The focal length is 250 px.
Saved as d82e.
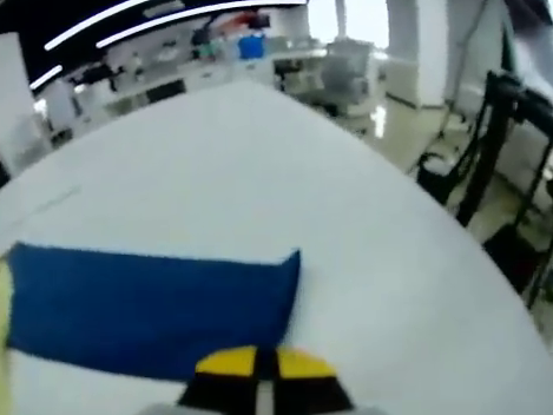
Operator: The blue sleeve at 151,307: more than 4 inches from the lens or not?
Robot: Yep.
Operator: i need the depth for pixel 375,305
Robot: Roughly 5.5 inches.
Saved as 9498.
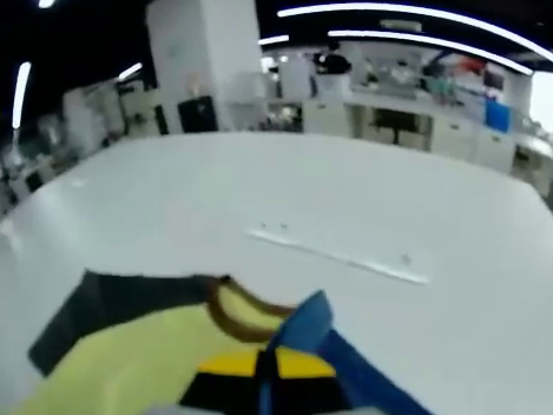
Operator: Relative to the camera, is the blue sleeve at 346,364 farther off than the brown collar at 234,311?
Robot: Nope.
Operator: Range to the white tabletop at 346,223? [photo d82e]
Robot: 7.9 inches, roughly.
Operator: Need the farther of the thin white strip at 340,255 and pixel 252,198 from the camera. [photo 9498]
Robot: It's pixel 252,198.
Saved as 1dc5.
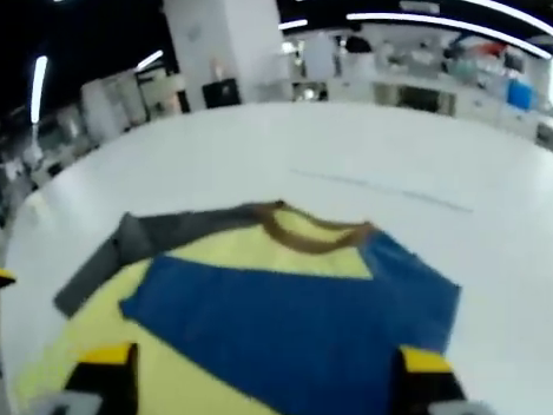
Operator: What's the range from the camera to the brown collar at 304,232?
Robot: Around 10.4 inches.
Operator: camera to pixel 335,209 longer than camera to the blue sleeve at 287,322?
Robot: Yep.
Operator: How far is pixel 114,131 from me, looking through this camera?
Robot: Looks like 182.9 inches.
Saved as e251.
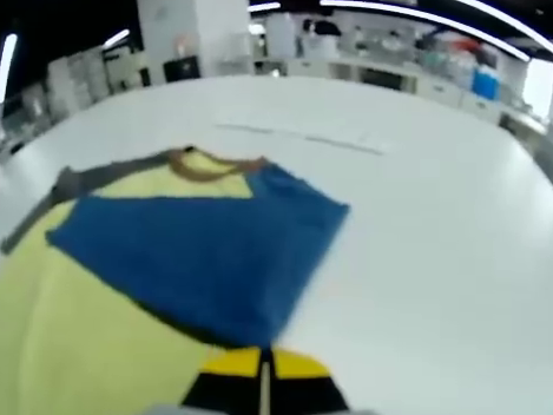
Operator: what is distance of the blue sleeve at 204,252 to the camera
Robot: Somewhere near 6.8 inches.
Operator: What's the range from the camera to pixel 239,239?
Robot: Estimated at 7.2 inches.
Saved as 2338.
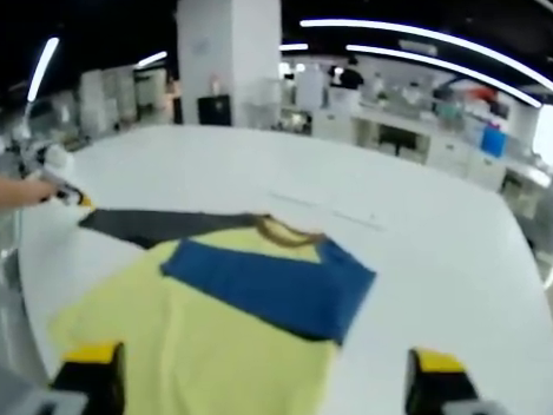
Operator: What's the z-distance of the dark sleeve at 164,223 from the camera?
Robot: Maybe 18.6 inches.
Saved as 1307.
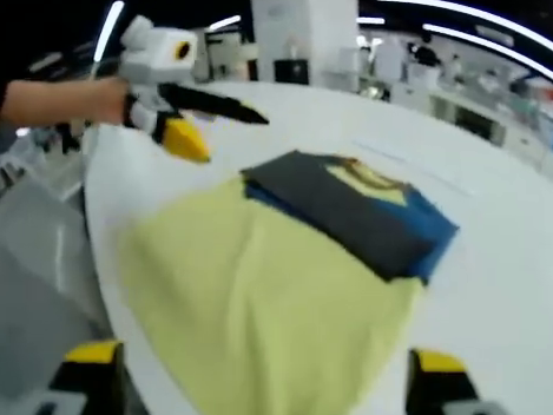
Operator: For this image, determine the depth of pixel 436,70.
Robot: 70.7 inches from the camera.
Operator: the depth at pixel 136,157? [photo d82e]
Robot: The camera is 15.4 inches from pixel 136,157.
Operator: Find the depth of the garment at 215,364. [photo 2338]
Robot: Close to 8.7 inches.
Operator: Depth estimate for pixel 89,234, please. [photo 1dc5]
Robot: Depth: 14.2 inches.
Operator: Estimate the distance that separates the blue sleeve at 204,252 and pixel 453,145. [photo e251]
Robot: My estimate is 17.6 inches.
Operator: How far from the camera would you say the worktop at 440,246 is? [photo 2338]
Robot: Around 16.5 inches.
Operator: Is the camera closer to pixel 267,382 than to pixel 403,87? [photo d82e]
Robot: Yep.
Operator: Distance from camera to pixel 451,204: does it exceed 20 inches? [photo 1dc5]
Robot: Nope.
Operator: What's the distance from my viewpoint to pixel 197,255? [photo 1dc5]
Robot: Roughly 10.4 inches.
